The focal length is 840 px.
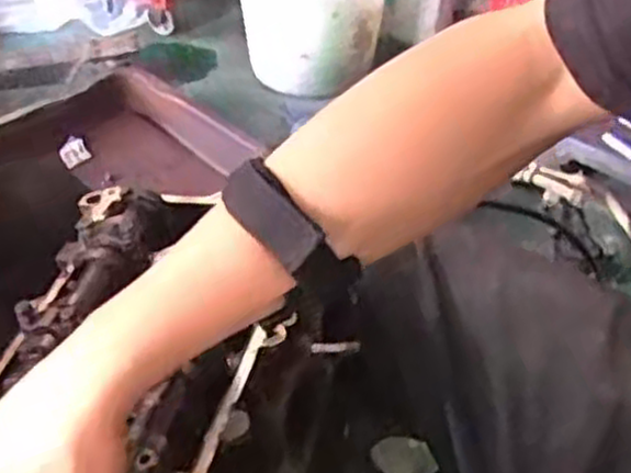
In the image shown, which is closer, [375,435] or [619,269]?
[375,435]

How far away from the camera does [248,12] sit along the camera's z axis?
5.534 feet

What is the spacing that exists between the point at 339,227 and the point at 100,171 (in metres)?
1.268

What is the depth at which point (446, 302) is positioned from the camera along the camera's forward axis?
0.592 m

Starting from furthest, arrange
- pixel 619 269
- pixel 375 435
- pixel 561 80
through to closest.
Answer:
1. pixel 619 269
2. pixel 375 435
3. pixel 561 80

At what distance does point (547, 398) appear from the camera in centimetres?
51.0

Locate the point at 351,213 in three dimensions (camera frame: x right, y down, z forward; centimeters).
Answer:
(1.4, -0.9, 34.0)

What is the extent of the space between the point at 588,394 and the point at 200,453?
0.225 m

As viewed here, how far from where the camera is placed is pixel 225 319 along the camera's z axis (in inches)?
13.68

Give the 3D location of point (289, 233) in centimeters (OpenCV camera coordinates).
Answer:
(-1.0, -0.1, 33.0)

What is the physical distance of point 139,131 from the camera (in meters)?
1.601

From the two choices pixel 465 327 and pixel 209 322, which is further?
pixel 465 327

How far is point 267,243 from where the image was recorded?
12.97 inches

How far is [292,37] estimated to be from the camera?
1565 mm

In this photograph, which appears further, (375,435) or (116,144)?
(116,144)

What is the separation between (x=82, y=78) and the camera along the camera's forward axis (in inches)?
64.21

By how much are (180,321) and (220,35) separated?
5.286 ft

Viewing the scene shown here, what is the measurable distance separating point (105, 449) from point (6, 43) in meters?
1.703

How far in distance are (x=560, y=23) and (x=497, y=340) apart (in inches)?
11.20

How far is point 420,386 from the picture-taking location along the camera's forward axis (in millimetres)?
574

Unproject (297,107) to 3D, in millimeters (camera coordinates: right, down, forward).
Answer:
(-35, -253, 1636)

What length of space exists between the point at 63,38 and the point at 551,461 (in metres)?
1.630

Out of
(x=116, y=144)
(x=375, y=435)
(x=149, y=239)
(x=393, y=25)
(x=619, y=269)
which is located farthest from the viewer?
(x=393, y=25)
